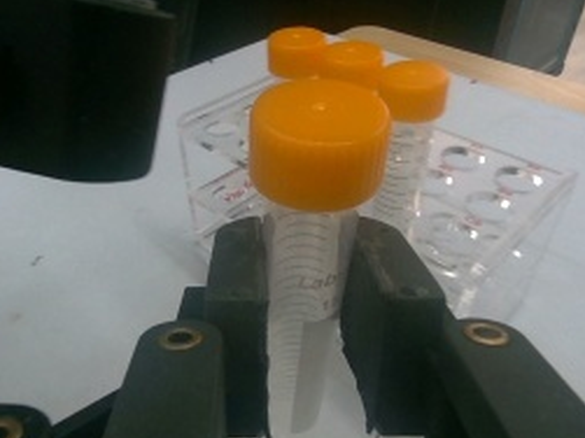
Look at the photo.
Q: Suppose the orange cap @ column 320, row 122 doesn't move. Would the orange-capped tube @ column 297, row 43 have to travel farther from the camera or closer to the camera to reach it?
A: closer
Q: Please state whether the orange-capped tube is down or up from the orange cap @ column 320, row 122 in the image frame.
A: up
Q: is a 0.3 inches opening between the fingers wide enough for the orange cap @ column 320, row 122?
A: nope
